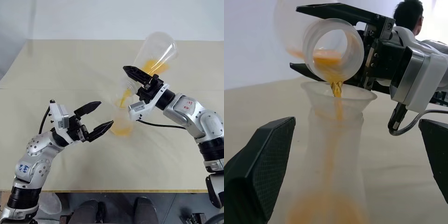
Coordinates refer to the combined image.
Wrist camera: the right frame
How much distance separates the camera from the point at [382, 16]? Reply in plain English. Somewhere near 0.157m.
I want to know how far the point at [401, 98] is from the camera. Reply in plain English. Depth: 0.153m.
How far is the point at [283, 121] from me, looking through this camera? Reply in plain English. Estimated at 0.090m.
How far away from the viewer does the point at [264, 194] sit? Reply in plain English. Approximately 0.066m.
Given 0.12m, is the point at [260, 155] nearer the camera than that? Yes.
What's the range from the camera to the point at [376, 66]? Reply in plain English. About 0.154m from the camera.
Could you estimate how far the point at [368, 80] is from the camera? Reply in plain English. Its depth is about 0.169m.
